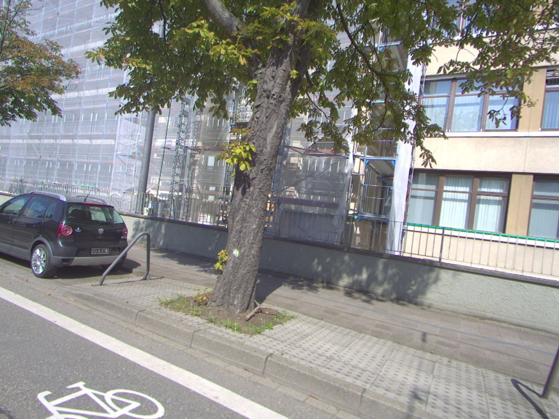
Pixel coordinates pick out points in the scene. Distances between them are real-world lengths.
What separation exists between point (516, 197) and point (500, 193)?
0.58 meters

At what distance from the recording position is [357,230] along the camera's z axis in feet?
41.4

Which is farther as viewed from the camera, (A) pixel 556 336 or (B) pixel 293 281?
(B) pixel 293 281

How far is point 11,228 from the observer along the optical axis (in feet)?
21.4

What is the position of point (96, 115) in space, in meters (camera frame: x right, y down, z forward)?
(-13.72, -6.77, 25.49)

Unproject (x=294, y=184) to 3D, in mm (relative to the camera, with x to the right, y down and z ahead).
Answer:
(608, -963, 14042)

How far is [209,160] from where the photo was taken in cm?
1811

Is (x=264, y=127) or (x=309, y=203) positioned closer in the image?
(x=264, y=127)

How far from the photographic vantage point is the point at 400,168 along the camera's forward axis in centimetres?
1283

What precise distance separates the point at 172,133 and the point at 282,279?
39.2ft

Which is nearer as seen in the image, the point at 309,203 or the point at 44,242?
the point at 44,242

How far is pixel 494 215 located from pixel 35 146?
1336 inches

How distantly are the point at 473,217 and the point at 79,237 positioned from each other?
15.2 m

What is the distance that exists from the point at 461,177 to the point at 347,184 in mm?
6488

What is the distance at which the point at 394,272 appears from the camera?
776cm

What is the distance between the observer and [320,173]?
1349 centimetres

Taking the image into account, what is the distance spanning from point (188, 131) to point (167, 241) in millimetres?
7576

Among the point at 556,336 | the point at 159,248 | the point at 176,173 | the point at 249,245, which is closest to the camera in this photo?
the point at 249,245

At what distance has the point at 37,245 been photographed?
6321 millimetres

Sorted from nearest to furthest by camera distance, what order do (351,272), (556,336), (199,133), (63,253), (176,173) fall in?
(63,253) < (556,336) < (351,272) < (176,173) < (199,133)

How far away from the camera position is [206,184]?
713 inches

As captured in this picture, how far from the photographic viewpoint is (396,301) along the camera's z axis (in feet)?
24.9

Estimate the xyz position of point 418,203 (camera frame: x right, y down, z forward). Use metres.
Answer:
(6.57, -0.26, 16.67)
